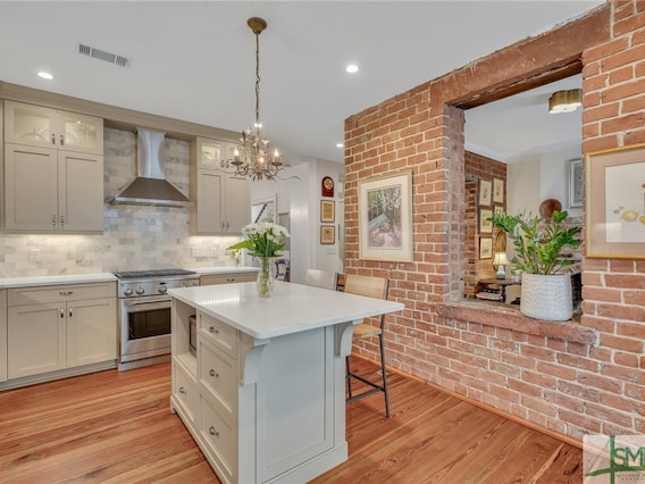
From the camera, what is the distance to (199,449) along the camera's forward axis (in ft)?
6.71

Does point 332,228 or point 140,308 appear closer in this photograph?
point 140,308

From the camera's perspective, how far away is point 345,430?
211 centimetres

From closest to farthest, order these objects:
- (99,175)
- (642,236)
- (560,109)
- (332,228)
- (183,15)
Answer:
(642,236), (183,15), (560,109), (99,175), (332,228)

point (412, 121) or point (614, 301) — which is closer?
point (614, 301)

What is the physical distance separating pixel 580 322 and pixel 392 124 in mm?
2159

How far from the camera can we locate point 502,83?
93.3 inches

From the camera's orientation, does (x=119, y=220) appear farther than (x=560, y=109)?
Yes

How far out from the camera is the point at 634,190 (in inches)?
68.8

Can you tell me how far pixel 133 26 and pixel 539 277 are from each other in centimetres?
304

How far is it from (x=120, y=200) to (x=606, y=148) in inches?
160

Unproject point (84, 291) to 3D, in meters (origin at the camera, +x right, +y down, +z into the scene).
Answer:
(-2.19, 0.46, 3.22)

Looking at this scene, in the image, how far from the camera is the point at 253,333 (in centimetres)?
134

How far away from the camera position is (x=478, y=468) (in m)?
1.82

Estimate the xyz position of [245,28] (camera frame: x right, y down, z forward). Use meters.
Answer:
(-0.48, -1.36, 2.17)

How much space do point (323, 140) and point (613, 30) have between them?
3134 millimetres

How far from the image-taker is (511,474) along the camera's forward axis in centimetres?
176

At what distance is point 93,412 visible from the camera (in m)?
2.52

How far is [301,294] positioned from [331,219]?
346 cm

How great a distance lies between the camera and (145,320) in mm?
3428

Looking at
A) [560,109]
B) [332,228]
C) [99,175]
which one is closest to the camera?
[560,109]

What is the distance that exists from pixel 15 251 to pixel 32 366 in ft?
3.74

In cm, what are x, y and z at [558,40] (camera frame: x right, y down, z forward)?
(148, -126, 206)
